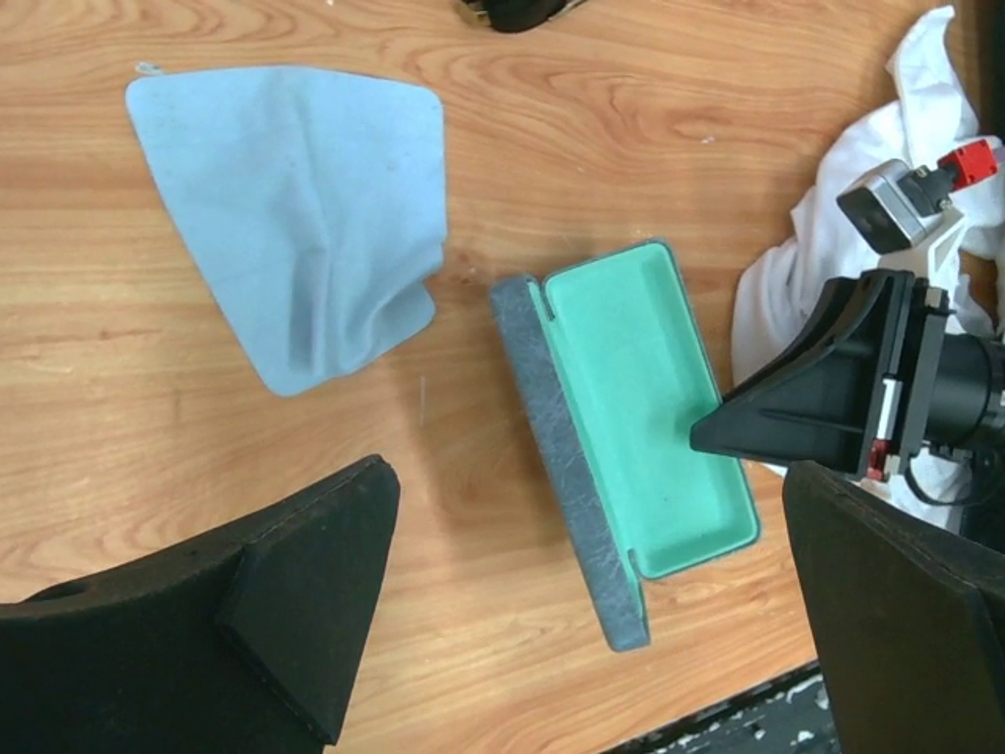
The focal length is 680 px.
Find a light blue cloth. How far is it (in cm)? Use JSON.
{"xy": [292, 153], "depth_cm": 29.5}
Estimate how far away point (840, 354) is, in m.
0.320
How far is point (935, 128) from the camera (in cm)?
46.6
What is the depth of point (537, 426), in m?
0.261
